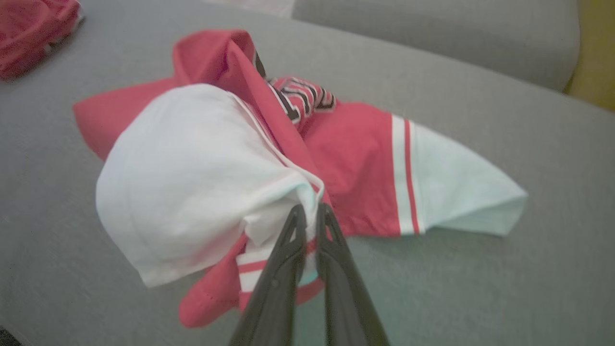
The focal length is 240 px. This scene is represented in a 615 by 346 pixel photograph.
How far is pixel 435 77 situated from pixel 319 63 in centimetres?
14.7

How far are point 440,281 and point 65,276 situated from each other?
321mm

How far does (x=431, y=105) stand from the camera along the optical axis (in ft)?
0.879

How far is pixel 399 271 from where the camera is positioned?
0.610 ft

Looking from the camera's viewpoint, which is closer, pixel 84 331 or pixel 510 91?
pixel 84 331

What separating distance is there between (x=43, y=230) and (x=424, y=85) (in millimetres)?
440

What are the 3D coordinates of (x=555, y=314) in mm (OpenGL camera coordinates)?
(189, -93, -170)

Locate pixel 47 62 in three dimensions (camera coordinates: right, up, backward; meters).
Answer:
(-0.397, 0.198, -0.336)

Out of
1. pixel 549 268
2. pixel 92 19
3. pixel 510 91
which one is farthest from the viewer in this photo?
pixel 92 19

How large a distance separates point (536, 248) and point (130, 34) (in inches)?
22.86

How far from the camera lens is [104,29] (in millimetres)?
375

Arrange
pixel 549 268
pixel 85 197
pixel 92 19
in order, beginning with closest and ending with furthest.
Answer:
pixel 549 268 < pixel 85 197 < pixel 92 19

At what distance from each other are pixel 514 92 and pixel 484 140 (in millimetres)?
103

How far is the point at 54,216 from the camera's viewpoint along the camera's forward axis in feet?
0.733

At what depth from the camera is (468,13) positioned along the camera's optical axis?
0.418 meters

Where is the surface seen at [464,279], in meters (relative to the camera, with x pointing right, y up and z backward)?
(0.122, -0.068, -0.182)

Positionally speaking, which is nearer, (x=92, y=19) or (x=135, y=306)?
(x=135, y=306)

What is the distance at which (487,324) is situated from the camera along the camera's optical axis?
0.554 feet

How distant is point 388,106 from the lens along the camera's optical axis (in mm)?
266

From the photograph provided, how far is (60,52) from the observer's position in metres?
0.349

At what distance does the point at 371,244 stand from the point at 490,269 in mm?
96

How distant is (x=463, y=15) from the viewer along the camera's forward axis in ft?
1.368

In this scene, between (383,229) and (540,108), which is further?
(540,108)
